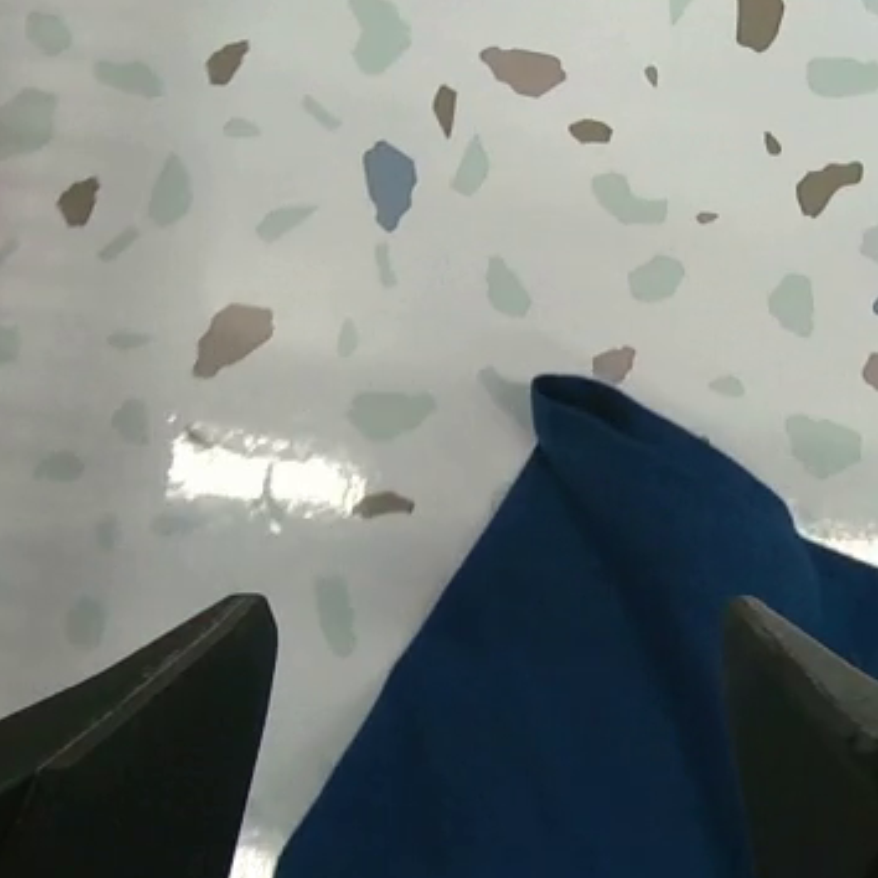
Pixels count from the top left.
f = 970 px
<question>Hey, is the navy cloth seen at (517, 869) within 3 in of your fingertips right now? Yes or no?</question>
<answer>No.</answer>
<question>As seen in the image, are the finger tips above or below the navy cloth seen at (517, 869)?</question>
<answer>Above.</answer>
